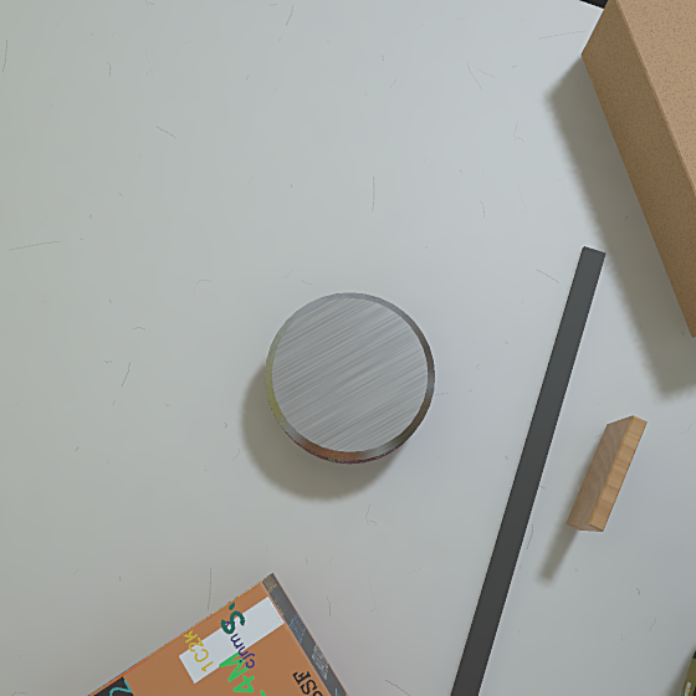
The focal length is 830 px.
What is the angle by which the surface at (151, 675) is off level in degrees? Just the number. 0
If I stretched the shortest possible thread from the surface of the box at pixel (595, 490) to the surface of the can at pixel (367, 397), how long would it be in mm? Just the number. 90
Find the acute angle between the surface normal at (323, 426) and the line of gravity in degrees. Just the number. 0
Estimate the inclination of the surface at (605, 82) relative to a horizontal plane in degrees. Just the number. 90
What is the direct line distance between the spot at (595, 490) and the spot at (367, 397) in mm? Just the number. 120
